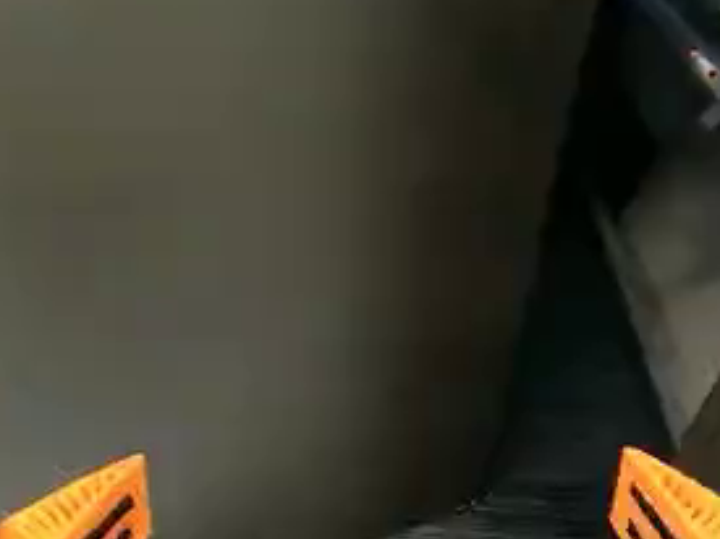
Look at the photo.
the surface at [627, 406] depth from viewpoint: 135.7 cm.
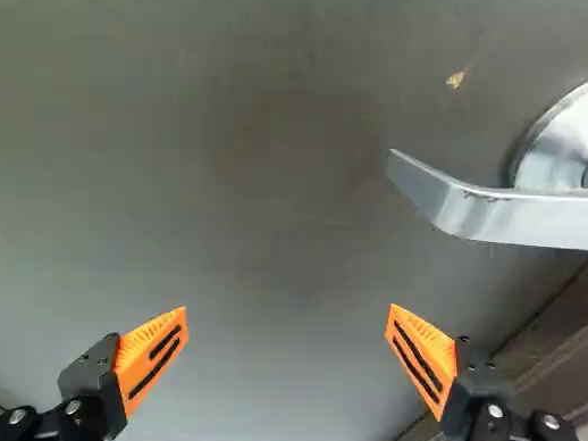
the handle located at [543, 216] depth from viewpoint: 11.0 cm.
